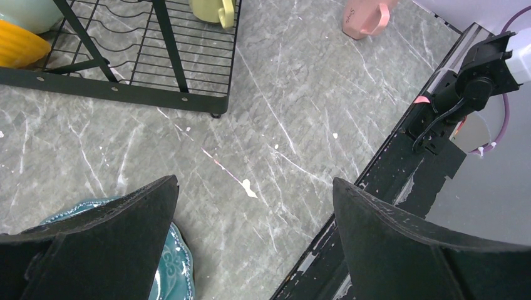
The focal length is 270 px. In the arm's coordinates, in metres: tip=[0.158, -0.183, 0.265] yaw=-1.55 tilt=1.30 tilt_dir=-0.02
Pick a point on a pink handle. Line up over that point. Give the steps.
Pink handle: at (381, 17)
Where the gripper would land: (230, 234)
Offset right in the image ≈ 0.222 m
Offset up in the image ≈ 0.344 m
Image right, in the arm's axes = (cos(yaw), sin(yaw)) = (cos(-1.55), sin(-1.55)) = (0.021, -1.000)
Image up, in the arm's axes = (-sin(yaw), cos(yaw)) = (1.000, 0.021)
Move = offset right * image right + offset up * image up = 0.222 * (0.021, -1.000) + 0.344 * (1.000, 0.021) = (0.349, -0.215) m
New position = tip + move = (0.158, -0.183) + (0.349, -0.215) = (0.507, -0.398) m
Length of the move = sqrt(0.349^2 + (-0.215)^2) = 0.410 m
Already lined up (within 0.02 m)? 0.410 >= 0.02, so no
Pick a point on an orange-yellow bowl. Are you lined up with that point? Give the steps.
Orange-yellow bowl: at (24, 48)
Where the gripper would land: (230, 234)
Offset right in the image ≈ -0.292 m
Offset up in the image ≈ 0.220 m
Image right, in the arm's axes = (cos(yaw), sin(yaw)) = (cos(-1.55), sin(-1.55)) = (0.021, -1.000)
Image up, in the arm's axes = (-sin(yaw), cos(yaw)) = (1.000, 0.021)
Move = offset right * image right + offset up * image up = -0.292 * (0.021, -1.000) + 0.220 * (1.000, 0.021) = (0.214, 0.297) m
New position = tip + move = (0.158, -0.183) + (0.214, 0.297) = (0.372, 0.114) m
Length of the move = sqrt(0.214^2 + 0.297^2) = 0.366 m
Lined up (within 0.02 m)? 0.366 >= 0.02, so no
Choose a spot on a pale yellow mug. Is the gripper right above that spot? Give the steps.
Pale yellow mug: at (207, 12)
Where the gripper would land: (230, 234)
Offset right in the image ≈ -0.066 m
Offset up in the image ≈ 0.354 m
Image right, in the arm's axes = (cos(yaw), sin(yaw)) = (cos(-1.55), sin(-1.55)) = (0.021, -1.000)
Image up, in the arm's axes = (-sin(yaw), cos(yaw)) = (1.000, 0.021)
Move = offset right * image right + offset up * image up = -0.066 * (0.021, -1.000) + 0.354 * (1.000, 0.021) = (0.353, 0.073) m
New position = tip + move = (0.158, -0.183) + (0.353, 0.073) = (0.511, -0.110) m
Length of the move = sqrt(0.353^2 + 0.073^2) = 0.360 m
Lined up (within 0.02 m)? 0.360 >= 0.02, so no
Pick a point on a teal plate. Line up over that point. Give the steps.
Teal plate: at (172, 287)
Where the gripper would land: (230, 234)
Offset right in the image ≈ -0.064 m
Offset up in the image ≈ -0.066 m
Image right, in the arm's axes = (cos(yaw), sin(yaw)) = (cos(-1.55), sin(-1.55)) = (0.021, -1.000)
Image up, in the arm's axes = (-sin(yaw), cos(yaw)) = (1.000, 0.021)
Move = offset right * image right + offset up * image up = -0.064 * (0.021, -1.000) + (-0.066) * (1.000, 0.021) = (-0.067, 0.063) m
New position = tip + move = (0.158, -0.183) + (-0.067, 0.063) = (0.091, -0.120) m
Length of the move = sqrt((-0.067)^2 + 0.063^2) = 0.092 m
Already lined up (within 0.02 m)? 0.092 >= 0.02, so no
